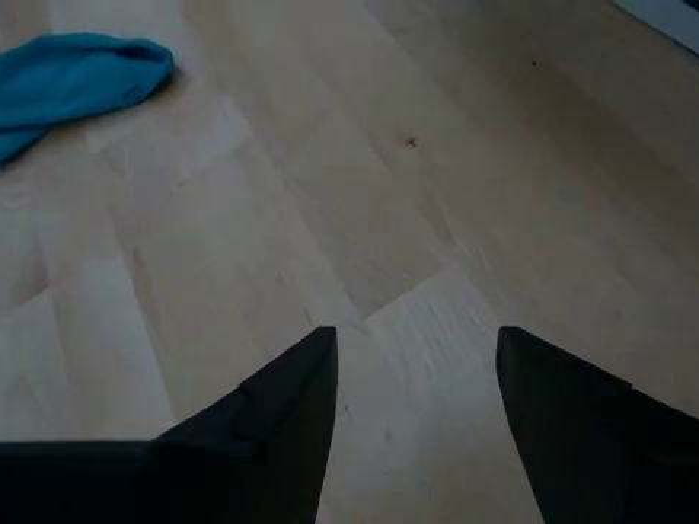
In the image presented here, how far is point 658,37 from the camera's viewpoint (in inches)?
8.10

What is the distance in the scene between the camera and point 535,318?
0.17m

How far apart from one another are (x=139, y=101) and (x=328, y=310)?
0.635 ft

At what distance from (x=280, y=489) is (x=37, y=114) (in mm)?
313

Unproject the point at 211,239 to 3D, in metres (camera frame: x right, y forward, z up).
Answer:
(-0.067, 0.234, 0.011)

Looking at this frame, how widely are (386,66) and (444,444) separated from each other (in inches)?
7.40

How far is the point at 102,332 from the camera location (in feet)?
0.75

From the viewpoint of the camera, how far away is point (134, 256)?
0.24 meters

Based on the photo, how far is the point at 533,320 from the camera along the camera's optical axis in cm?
17.0

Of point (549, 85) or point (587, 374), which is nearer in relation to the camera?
point (587, 374)

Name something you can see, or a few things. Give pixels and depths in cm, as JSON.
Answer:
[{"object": "sock", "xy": [41, 88], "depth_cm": 29.0}]

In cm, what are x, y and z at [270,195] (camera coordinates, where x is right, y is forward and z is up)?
(-3.9, 23.4, 3.2)

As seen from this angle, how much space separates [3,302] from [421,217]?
0.23 meters

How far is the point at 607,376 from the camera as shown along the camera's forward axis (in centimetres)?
7.7

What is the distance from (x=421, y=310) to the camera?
0.18 meters

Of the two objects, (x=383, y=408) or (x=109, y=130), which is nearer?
(x=383, y=408)

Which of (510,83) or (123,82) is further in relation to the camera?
(123,82)

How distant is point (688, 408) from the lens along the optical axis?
0.471 feet
